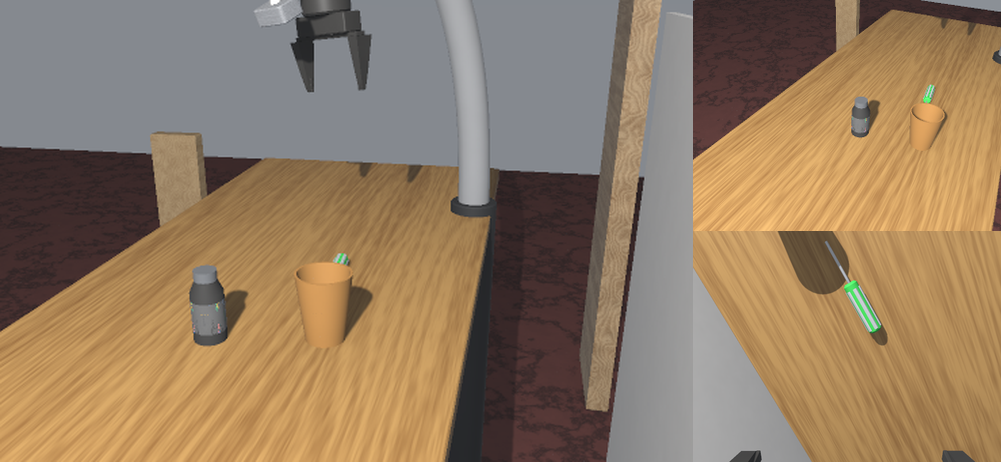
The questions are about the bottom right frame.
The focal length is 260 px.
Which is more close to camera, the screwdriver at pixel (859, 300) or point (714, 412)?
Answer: The screwdriver at pixel (859, 300), by the look of it.
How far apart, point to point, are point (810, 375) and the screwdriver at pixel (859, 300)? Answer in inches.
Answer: My estimate is 6.2 in.
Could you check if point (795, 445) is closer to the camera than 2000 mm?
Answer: Yes
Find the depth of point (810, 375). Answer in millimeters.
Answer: 437 mm from the camera.
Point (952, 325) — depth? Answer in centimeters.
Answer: Estimated at 37.9 cm.
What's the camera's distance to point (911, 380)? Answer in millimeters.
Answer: Maybe 418 mm.
